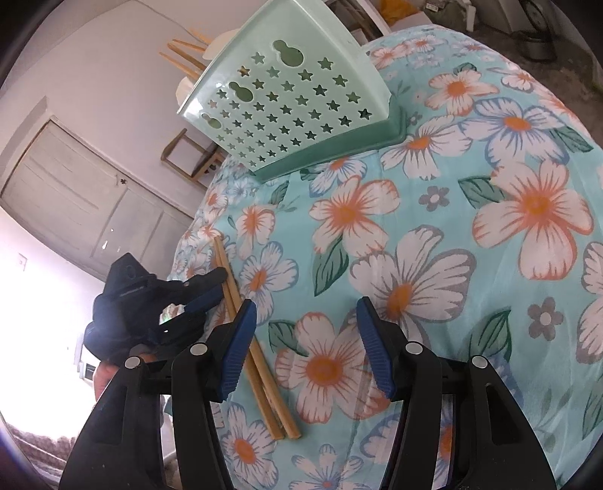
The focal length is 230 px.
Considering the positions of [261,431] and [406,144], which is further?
[406,144]

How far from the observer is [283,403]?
4.38 inches

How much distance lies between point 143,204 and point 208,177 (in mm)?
587

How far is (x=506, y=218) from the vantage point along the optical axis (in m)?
0.079

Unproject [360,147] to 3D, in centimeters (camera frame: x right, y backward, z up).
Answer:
(4.2, -17.3, 8.1)

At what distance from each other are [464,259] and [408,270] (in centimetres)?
2.9

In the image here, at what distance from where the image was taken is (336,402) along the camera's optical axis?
95 millimetres

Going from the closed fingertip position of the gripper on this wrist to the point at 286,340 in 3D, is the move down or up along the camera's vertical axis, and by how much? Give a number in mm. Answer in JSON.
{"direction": "down", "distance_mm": 20}

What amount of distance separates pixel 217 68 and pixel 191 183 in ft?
5.668

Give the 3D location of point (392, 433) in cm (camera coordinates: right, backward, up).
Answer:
(3.6, -7.0, -7.8)

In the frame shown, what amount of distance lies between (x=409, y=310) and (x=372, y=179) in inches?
3.67

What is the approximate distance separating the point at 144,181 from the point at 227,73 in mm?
1787

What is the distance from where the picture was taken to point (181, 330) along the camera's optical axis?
7.83 inches

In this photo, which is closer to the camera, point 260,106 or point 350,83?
point 350,83

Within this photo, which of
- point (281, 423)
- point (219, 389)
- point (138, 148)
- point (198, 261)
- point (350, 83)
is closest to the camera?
point (219, 389)

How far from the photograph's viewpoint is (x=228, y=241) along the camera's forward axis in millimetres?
247

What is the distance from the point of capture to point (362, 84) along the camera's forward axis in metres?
0.125

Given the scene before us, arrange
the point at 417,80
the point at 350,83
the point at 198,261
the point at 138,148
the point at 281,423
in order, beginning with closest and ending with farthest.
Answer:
the point at 281,423
the point at 350,83
the point at 417,80
the point at 198,261
the point at 138,148

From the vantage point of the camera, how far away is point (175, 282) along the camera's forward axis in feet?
0.587

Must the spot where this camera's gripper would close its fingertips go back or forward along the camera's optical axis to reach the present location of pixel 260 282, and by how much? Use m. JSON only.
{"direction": "forward", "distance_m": 0.046}

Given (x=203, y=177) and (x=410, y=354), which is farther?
(x=203, y=177)

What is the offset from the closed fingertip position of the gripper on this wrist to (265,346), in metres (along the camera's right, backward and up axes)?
(-0.029, -0.012, -0.028)

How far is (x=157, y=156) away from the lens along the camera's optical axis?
1.452 m

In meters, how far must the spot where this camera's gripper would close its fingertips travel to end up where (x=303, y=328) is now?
0.011

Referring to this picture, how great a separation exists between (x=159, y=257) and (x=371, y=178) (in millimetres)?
1889

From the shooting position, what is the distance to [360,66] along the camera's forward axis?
0.388ft

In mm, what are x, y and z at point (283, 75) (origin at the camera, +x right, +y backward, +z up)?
(-18, -132, 124)
